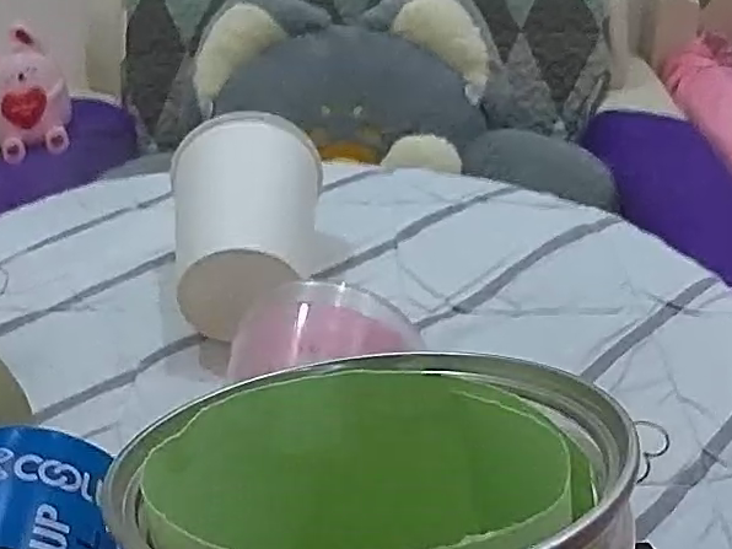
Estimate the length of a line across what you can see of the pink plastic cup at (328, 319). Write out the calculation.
True size ~ 5.0 cm
Endpoints: (234, 336), (394, 308)
Size in the image = sqrt((394 - 234)**2 + (336 - 308)**2) = 162 px
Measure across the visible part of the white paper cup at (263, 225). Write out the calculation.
True size ~ 5.8 cm
Endpoints: (176, 229), (314, 223)
Size in the image = sqrt((314 - 176)**2 + (229 - 223)**2) = 138 px
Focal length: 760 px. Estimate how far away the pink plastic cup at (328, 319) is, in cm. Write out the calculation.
Distance from the camera = focal length * true size / size in the image = 760 * 5.0 / 162 = 23.5 cm
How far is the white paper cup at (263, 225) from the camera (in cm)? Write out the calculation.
Distance from the camera = focal length * true size / size in the image = 760 * 5.8 / 138 = 31.9 cm
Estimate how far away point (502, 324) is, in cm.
31.9
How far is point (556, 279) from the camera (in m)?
0.342
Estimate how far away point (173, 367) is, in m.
0.302
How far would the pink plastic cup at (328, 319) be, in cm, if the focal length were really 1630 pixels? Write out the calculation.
Distance from the camera = focal length * true size / size in the image = 1630 * 5.0 / 162 = 50.3 cm
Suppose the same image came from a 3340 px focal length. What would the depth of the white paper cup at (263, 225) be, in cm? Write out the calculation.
Distance from the camera = focal length * true size / size in the image = 3340 * 5.8 / 138 = 140.4 cm
